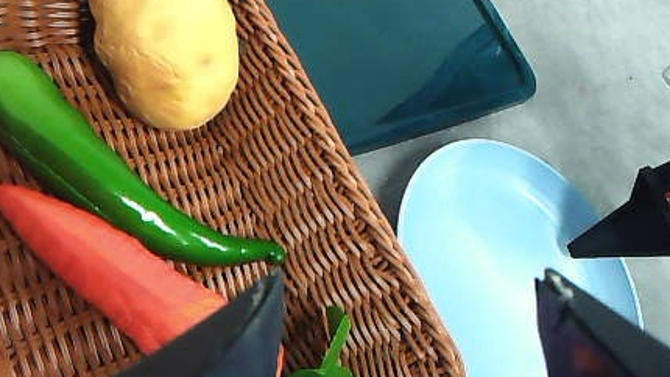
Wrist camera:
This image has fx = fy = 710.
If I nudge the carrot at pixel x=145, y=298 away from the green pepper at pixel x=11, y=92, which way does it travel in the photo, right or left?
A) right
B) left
A)
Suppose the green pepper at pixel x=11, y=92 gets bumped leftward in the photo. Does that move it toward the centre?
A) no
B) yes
A)
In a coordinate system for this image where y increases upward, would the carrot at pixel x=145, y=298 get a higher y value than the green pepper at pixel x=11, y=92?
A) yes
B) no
B)
